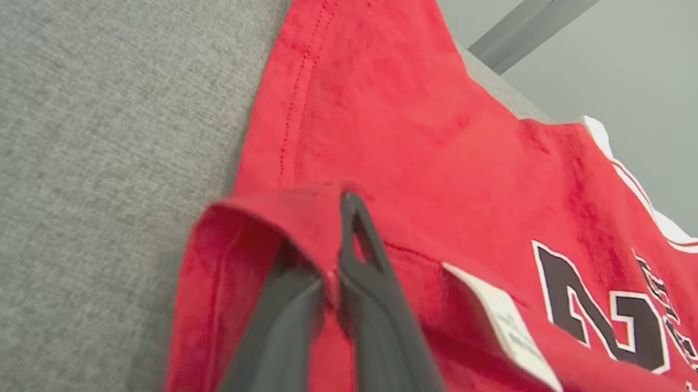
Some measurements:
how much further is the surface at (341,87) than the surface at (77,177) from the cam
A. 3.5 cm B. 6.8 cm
B
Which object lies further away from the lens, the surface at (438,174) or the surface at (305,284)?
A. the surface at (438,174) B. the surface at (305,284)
A
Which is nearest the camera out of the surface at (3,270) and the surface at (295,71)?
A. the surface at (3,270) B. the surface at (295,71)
A
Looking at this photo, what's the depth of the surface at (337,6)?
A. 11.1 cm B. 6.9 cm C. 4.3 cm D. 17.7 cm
D
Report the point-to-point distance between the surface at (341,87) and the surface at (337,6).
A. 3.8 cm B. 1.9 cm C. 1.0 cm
A
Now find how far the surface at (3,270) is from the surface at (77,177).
2.6 cm
